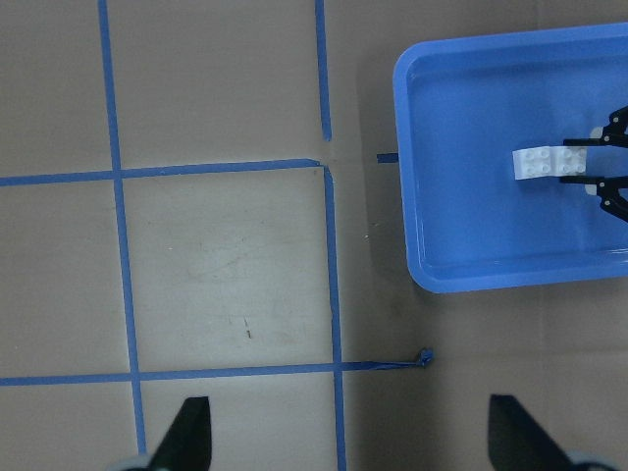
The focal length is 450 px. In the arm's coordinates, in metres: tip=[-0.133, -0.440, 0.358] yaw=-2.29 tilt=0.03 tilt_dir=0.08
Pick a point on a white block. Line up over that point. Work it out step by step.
White block: pixel (548, 161)
Where the gripper would land: (333, 259)
Offset right in the picture ≈ 0.232 m
Offset up in the picture ≈ 0.109 m
Picture right, in the arm's axes = (cos(yaw), sin(yaw)) = (cos(-2.29), sin(-2.29)) = (-0.659, -0.752)
Picture up, in the arm's axes = (-sin(yaw), cos(yaw)) = (0.752, -0.659)
Move = offset right × picture right + offset up × picture up = 0.232 × (-0.659, -0.752) + 0.109 × (0.752, -0.659) = (-0.071, -0.246) m
Goal = tip + move = (-0.133, -0.440) + (-0.071, -0.246) = (-0.204, -0.686) m
Length of the move = √((-0.071)² + (-0.246)²) = 0.256 m
Lined up already (within 0.02 m)? 0.256 ≥ 0.02, so no
